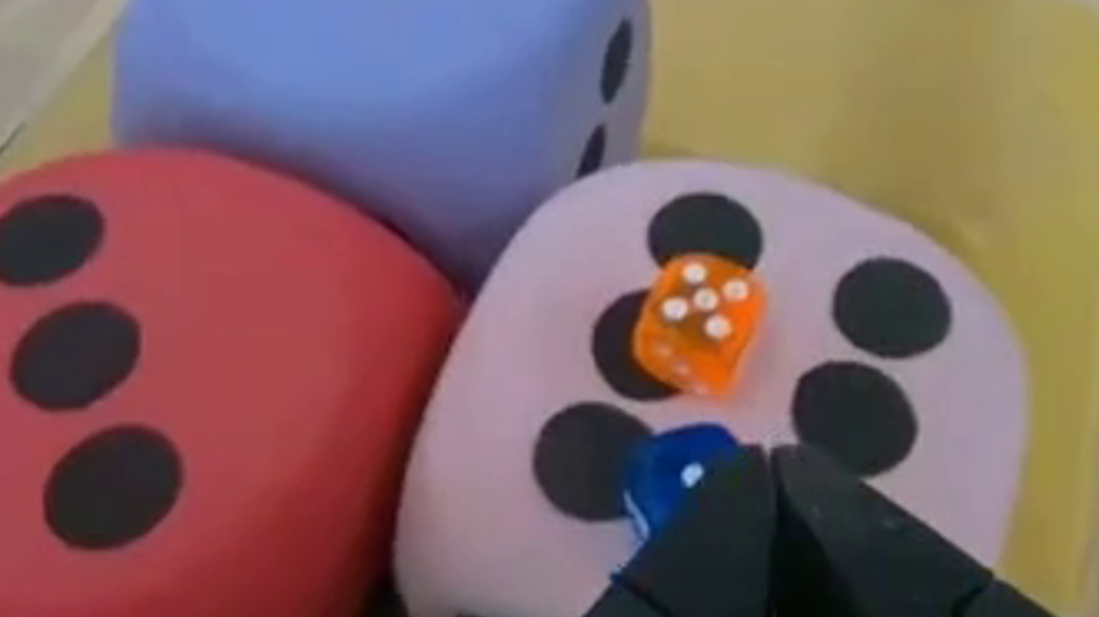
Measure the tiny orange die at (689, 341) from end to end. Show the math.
Physical size ~ 1.8 cm
Opposite edges: (670, 387), (725, 259)
Size in pixels = sqrt((725 - 670)**2 + (387 - 259)**2) = 139 px
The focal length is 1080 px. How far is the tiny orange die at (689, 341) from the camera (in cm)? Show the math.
Depth = focal length * physical size / size in pixels = 1080 * 1.8 / 139 = 14.0 cm
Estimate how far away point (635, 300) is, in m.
0.153
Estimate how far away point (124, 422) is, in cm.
14.0
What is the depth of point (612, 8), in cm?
20.2
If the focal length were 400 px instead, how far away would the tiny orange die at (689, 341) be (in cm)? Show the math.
Depth = focal length * physical size / size in pixels = 400 * 1.8 / 139 = 5.2 cm
